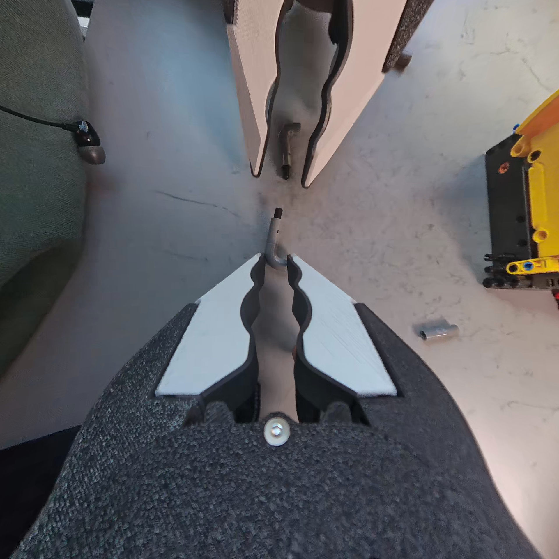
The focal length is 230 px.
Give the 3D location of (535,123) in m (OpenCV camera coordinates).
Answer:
(0.146, -0.089, 0.133)

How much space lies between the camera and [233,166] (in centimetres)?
16.1

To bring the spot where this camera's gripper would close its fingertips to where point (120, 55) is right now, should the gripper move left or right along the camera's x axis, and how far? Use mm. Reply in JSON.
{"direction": "left", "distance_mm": 109}

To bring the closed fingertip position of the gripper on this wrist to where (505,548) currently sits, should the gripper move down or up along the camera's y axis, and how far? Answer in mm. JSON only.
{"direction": "down", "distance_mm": 60}

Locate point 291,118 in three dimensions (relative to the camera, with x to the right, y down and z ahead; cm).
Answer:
(0.8, -11.6, 16.8)

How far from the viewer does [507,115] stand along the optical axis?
0.183 m

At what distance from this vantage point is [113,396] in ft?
0.203

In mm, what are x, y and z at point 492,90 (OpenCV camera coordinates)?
(167, -148, 184)

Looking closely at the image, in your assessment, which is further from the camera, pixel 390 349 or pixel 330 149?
pixel 330 149

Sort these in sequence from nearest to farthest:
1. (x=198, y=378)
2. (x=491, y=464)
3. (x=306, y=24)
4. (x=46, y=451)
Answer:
(x=198, y=378)
(x=46, y=451)
(x=491, y=464)
(x=306, y=24)

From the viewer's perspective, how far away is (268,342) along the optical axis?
0.151 meters

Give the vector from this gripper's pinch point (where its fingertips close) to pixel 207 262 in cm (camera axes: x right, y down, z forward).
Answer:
(-4.7, 0.3, 0.0)

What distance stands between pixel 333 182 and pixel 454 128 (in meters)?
0.106

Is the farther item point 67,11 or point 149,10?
point 149,10

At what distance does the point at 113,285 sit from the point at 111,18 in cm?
18.7

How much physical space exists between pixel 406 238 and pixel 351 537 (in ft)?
0.545

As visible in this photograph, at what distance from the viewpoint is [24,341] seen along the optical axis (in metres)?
0.138

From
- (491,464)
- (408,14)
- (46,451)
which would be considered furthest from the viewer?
(491,464)

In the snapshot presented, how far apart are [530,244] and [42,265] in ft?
0.944

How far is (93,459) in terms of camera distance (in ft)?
0.165

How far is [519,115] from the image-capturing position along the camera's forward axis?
0.184 m

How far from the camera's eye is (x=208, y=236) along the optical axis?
155 mm

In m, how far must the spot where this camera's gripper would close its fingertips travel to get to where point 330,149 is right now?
0.069

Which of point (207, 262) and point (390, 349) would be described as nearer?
point (390, 349)

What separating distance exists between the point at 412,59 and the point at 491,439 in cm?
28.1

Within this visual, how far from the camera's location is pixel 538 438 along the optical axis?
159 millimetres

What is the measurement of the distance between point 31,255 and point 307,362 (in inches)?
5.82
